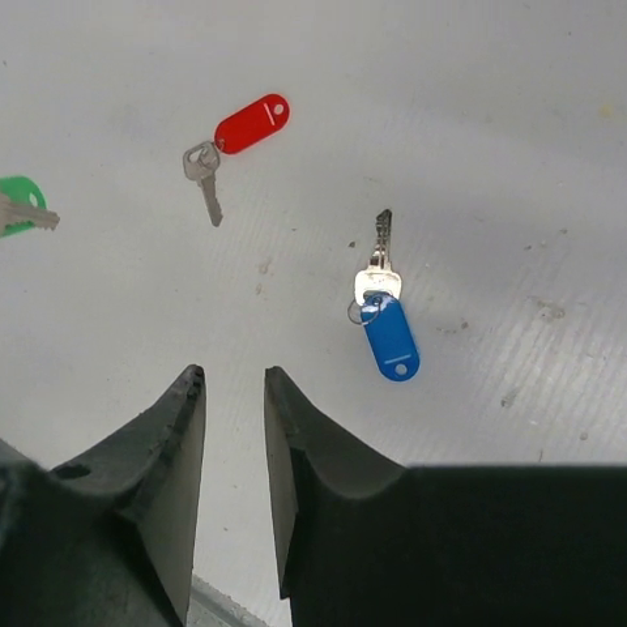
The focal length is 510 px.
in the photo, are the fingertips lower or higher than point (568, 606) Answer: Higher
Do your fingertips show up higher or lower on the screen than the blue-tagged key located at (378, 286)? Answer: Lower
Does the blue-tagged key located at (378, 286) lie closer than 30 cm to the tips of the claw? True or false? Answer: True
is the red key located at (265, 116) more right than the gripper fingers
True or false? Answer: True
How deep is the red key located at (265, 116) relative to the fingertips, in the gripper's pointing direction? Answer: 20.1 cm
